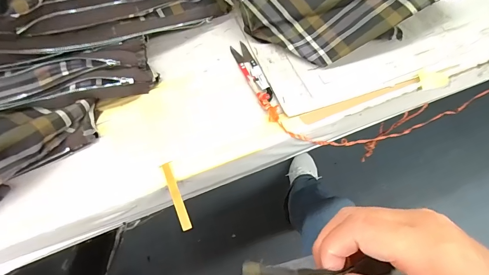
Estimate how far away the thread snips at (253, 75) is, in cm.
42.4
